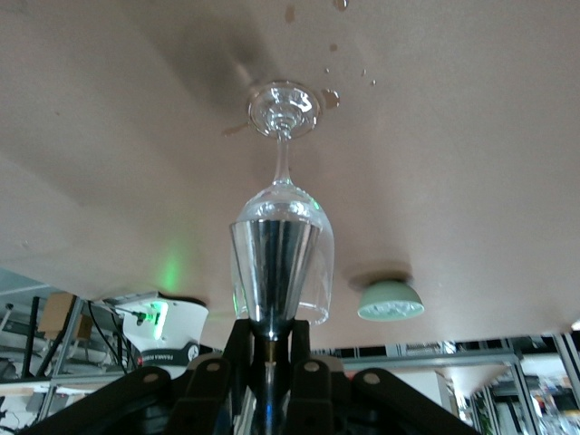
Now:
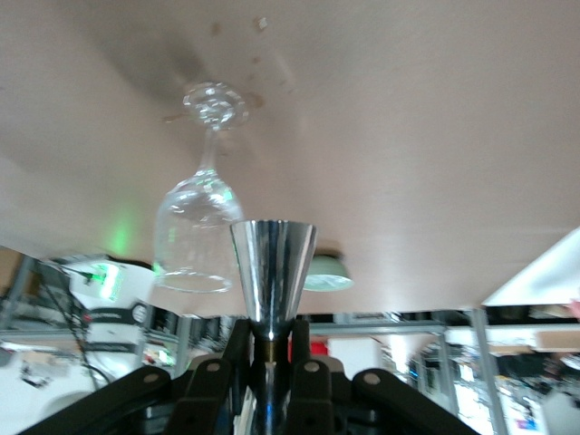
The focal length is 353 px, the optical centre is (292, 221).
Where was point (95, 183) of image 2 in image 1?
[149, 213]
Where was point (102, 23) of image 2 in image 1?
[164, 21]
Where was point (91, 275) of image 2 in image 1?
[143, 315]
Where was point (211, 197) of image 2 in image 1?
[296, 207]
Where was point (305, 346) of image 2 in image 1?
on the gripper
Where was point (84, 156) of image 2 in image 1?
[139, 183]
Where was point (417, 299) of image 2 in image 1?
[494, 325]
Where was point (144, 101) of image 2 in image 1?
[205, 113]
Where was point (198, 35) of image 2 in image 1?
[270, 24]
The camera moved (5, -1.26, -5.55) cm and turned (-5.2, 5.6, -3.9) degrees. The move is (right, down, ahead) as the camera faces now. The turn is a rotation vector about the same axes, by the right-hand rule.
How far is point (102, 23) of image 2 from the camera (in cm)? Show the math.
In image 1: (164, 21)
Lens distortion: small
Without the rotation = (164, 21) rotated by (5.2, -5.6, 3.9) degrees = (131, -44)
Shift in y = -44 − 23 = -67 px
Pixels from centre = -44 − 221 = -265 px
Depth = (focal length × move down − pixels from centre × move ahead) ÷ shift = (353 × (-1.26) − (-265) × (-5.55)) ÷ (-67) = (-444.78 − 1470.75) ÷ (-67) = -1915.53 ÷ (-67) = 28.6 cm
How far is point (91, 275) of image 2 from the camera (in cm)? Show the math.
In image 1: (143, 315)
Lens distortion: small
Without the rotation = (143, 315) rotated by (5.2, -5.6, 3.9) degrees = (99, 273)
Shift in x = 99 − 91 = 8 px, too small to triangulate
Estimated depth ≈ 84.0 cm
